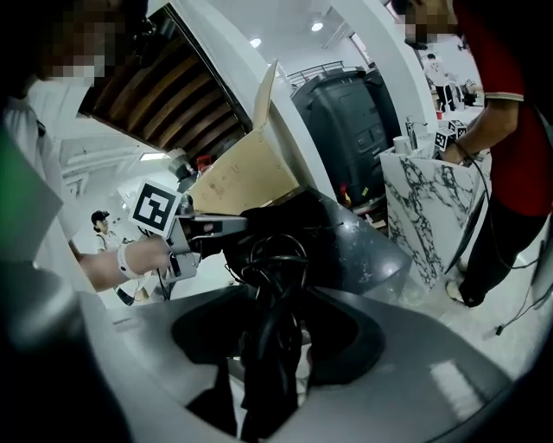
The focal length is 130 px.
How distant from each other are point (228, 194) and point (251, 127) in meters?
2.063

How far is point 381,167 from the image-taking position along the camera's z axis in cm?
77.6

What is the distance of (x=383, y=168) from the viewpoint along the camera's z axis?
1.774 feet

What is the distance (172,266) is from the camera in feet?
0.580

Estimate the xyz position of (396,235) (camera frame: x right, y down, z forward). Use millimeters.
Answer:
(789, 94, 679)

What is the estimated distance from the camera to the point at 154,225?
0.445 feet

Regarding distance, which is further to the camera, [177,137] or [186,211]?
[177,137]

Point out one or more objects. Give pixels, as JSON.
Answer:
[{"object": "marble stand", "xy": [423, 208]}, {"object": "bag", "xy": [289, 217]}]

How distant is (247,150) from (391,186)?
0.726 metres

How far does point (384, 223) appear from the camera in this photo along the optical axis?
77.3 cm

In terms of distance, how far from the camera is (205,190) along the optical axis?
50.3 cm

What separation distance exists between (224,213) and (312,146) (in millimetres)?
593

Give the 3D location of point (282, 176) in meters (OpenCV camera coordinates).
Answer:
(0.028, -0.187, 0.532)

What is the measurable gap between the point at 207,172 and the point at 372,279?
577 millimetres

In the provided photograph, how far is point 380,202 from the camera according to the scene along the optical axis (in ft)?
2.750

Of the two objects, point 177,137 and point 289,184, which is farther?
point 177,137

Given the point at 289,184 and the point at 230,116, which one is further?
the point at 230,116

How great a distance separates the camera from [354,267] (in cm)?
16.7
